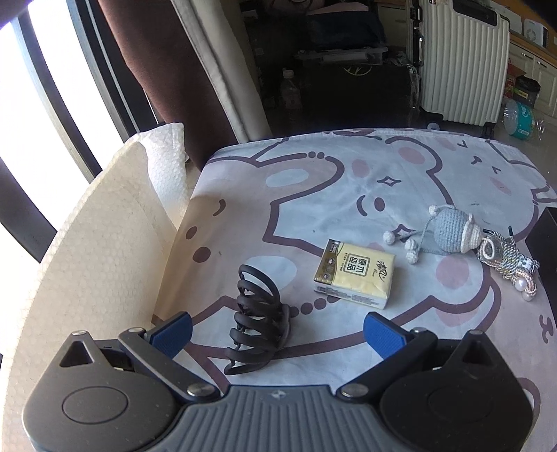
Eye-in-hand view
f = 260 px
Which side, left or right, should the arm veer to deliberately nudge the grey-blue crochet doll? Right
Would the grey-blue crochet doll sit on the left once the photo is rotated through 180 degrees? Yes
